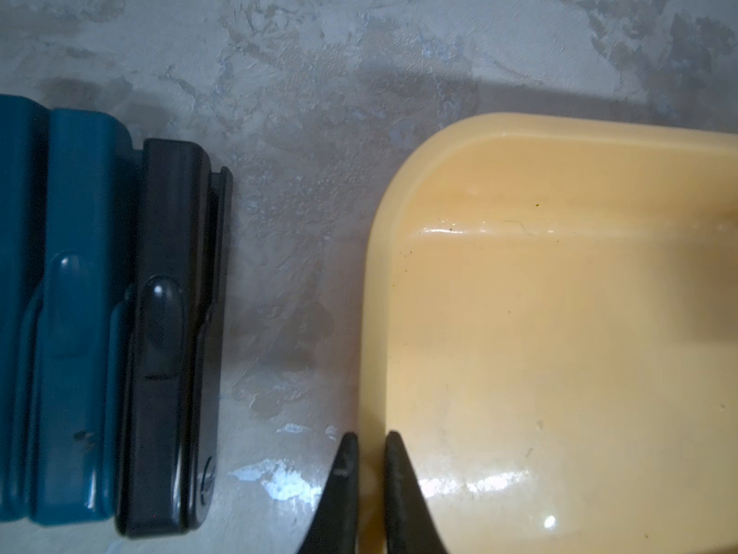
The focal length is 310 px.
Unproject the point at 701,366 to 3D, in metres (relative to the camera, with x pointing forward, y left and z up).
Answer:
(0.181, -0.201, -0.050)

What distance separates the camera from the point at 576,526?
6.41 inches

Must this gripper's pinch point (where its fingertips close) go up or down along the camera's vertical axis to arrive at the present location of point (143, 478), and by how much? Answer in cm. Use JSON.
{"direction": "down", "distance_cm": 1.8}

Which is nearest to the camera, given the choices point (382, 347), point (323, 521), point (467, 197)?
point (323, 521)

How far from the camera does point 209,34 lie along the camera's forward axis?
0.155 m

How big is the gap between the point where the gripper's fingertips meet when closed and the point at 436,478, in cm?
7.8

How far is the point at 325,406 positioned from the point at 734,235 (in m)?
0.268

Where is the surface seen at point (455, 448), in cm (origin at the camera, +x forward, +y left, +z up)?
(15.6, -4.3, -8.1)

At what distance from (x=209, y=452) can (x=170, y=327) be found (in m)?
0.055

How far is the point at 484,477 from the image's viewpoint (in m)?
0.158

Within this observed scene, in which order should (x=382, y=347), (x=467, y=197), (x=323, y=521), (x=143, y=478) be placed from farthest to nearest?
(x=467, y=197), (x=143, y=478), (x=382, y=347), (x=323, y=521)

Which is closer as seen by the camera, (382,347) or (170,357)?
(382,347)

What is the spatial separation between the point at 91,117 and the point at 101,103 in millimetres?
47

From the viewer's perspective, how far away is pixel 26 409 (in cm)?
11.1

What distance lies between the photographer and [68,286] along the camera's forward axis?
0.110 metres

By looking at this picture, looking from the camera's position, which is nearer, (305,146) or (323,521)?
(323,521)

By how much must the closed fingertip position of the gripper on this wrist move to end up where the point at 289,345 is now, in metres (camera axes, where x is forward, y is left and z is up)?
(0.057, 0.042, 0.018)

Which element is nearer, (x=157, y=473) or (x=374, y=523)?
(x=374, y=523)

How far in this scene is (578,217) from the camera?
16.6 cm

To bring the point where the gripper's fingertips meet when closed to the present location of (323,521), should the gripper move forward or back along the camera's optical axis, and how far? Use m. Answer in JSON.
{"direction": "back", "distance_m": 0.031}

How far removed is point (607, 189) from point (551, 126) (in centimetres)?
6.0

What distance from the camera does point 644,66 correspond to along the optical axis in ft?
0.638

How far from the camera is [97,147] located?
0.114 m

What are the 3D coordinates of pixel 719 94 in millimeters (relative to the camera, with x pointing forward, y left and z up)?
(203, -242, 118)

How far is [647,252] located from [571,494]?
136 mm

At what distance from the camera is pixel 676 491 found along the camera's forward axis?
0.564 feet

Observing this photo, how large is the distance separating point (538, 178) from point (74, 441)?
7.78 inches
